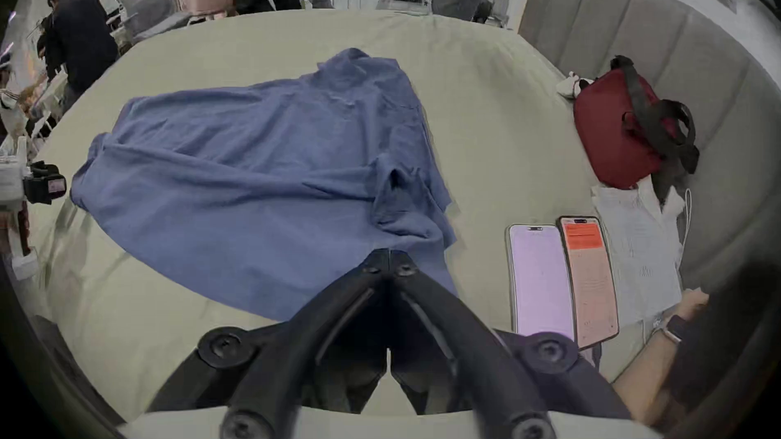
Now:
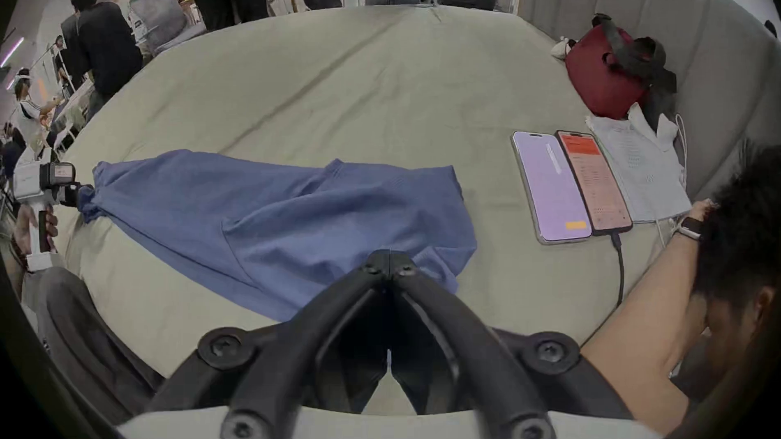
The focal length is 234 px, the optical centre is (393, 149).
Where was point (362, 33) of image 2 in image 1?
[340, 50]
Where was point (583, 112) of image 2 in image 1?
[589, 181]
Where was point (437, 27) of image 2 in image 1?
[428, 47]
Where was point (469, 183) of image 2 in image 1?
hidden
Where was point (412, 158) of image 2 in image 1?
hidden
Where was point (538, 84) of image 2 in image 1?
[542, 140]
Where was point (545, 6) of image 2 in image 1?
[552, 29]
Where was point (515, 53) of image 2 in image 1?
[518, 90]
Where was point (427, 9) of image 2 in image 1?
[420, 19]
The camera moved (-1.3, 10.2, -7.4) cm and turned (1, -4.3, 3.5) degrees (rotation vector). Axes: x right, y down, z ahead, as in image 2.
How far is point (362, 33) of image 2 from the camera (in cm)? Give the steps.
Match in image 1: (340, 50)
Lens distortion: too large to triangulate
Depth ~ 57.0 cm
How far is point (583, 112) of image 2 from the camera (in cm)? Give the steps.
Match in image 1: (589, 181)
Lens distortion: too large to triangulate
Depth ~ 33.1 cm
